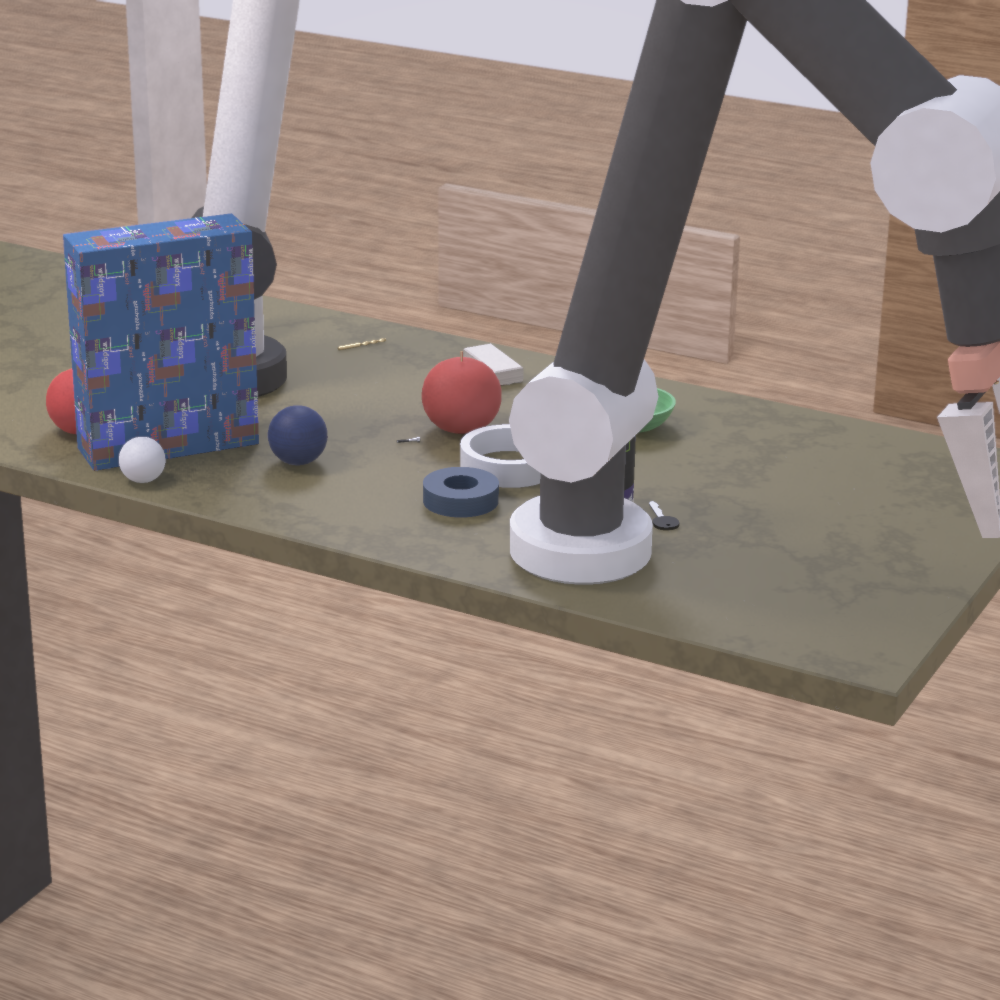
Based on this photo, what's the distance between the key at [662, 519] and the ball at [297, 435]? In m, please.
roughly 0.35 m
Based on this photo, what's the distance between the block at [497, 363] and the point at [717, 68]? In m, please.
roughly 0.66 m
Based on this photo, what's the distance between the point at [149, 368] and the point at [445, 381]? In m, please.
roughly 0.28 m
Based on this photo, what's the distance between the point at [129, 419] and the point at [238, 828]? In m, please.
roughly 1.26 m
